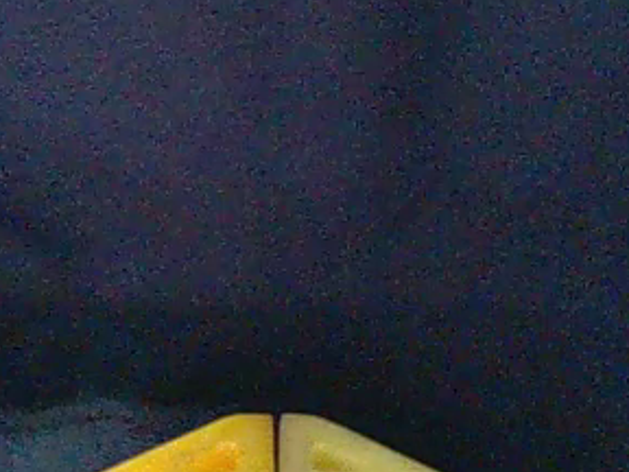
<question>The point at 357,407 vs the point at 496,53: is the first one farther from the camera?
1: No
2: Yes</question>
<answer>2</answer>
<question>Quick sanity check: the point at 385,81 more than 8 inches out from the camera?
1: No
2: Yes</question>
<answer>1</answer>
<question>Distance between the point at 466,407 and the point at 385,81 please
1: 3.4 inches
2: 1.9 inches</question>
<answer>2</answer>
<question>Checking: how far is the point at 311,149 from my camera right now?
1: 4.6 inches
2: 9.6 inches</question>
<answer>1</answer>
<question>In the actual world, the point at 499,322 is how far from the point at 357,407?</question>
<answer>1.0 inches</answer>
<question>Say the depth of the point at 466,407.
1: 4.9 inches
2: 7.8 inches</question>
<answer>1</answer>
